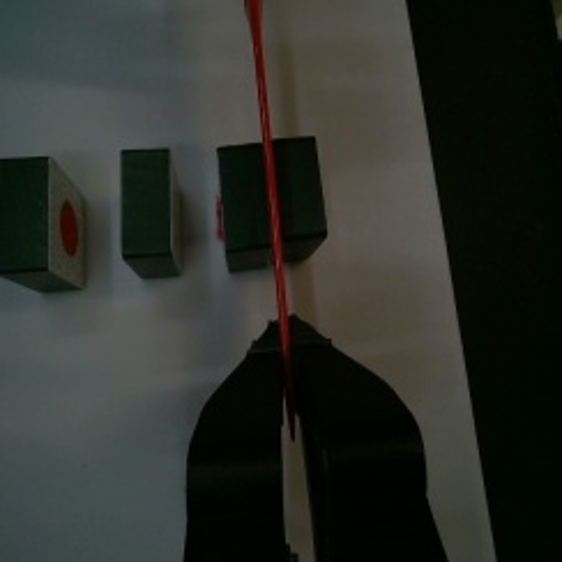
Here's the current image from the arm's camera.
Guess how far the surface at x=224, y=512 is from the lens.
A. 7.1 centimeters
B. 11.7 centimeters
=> A. 7.1 centimeters
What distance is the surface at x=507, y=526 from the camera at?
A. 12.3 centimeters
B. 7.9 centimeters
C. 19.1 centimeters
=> C. 19.1 centimeters
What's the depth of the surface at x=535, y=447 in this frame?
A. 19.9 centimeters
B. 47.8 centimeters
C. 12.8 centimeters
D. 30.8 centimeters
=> A. 19.9 centimeters
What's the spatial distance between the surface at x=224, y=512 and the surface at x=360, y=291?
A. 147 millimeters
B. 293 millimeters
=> A. 147 millimeters
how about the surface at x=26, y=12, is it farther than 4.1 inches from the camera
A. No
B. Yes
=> B. Yes
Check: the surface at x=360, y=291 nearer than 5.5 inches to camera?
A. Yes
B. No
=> B. No
